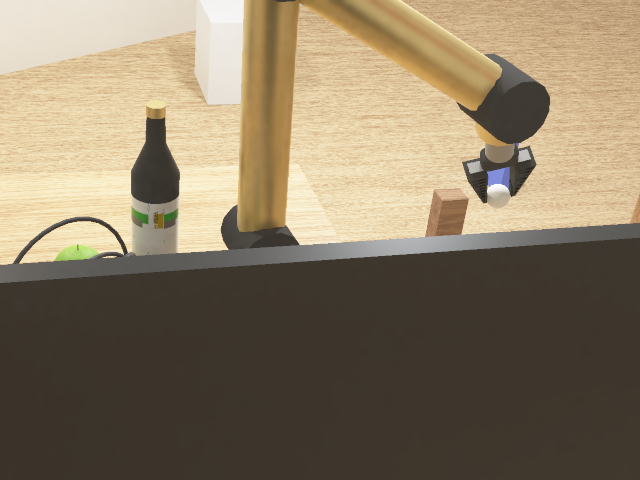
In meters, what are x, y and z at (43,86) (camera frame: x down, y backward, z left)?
(-0.661, -3.957, 1.190)

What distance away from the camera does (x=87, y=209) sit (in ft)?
5.530

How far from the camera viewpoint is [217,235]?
165.5cm

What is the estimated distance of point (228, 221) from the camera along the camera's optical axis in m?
1.443

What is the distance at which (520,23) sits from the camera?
5.395 metres

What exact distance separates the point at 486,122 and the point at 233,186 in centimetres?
65.1

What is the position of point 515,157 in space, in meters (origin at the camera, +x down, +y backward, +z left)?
(-0.132, -1.467, -0.312)

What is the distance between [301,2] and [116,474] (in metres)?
0.751

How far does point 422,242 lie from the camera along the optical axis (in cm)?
64.5

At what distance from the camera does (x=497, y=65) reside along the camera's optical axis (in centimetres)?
131.8

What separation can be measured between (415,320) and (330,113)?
3.412 m

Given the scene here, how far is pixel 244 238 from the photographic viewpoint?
1394 mm

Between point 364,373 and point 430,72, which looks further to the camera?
point 430,72

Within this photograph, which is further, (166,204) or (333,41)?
(333,41)

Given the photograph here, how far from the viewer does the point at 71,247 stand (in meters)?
1.444

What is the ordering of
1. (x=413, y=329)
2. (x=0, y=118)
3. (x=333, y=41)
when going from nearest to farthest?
(x=413, y=329) < (x=0, y=118) < (x=333, y=41)

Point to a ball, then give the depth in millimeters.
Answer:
(498,196), 1571 millimeters

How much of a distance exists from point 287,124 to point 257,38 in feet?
0.454
